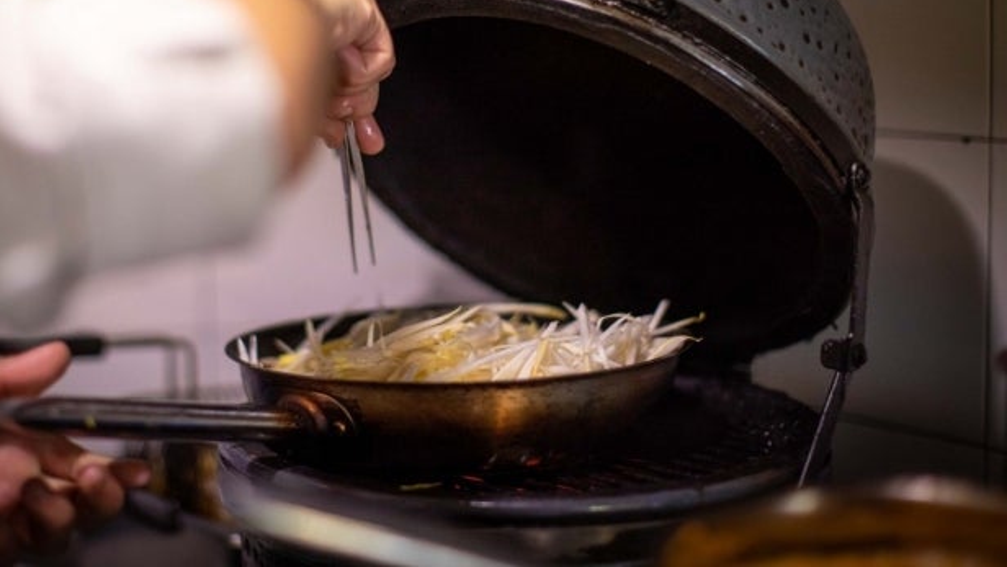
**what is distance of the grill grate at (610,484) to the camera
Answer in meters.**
Roughly 1.081 m from the viewpoint.

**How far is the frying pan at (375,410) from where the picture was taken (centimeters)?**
Around 104.9 cm.

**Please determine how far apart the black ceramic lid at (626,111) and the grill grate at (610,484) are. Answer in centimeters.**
I get 26.8 cm.

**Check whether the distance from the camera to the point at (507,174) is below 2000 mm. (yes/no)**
Yes.

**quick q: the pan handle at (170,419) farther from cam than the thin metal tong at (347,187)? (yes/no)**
No.

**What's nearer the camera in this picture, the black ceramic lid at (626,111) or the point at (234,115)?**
The point at (234,115).

